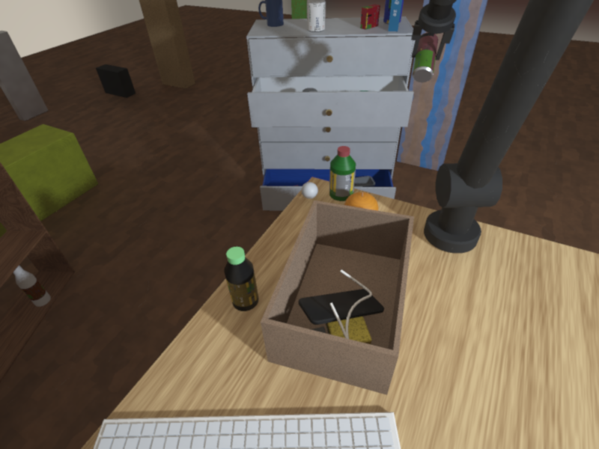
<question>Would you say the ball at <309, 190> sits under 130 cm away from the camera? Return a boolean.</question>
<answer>True</answer>
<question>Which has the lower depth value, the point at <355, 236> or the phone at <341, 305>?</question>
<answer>The phone at <341, 305>.</answer>
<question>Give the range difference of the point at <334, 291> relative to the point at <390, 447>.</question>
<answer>21.9 cm.</answer>
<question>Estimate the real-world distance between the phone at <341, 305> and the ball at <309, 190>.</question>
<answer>37.0 cm.</answer>
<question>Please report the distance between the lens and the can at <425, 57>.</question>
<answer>94.4 cm.</answer>
